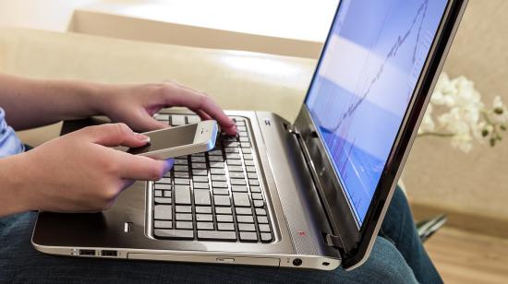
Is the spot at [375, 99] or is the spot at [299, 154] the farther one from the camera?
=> That would be the spot at [299, 154].
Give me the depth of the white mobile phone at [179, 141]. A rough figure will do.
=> That's 44 inches.
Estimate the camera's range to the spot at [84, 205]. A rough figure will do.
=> The depth is 42 inches.
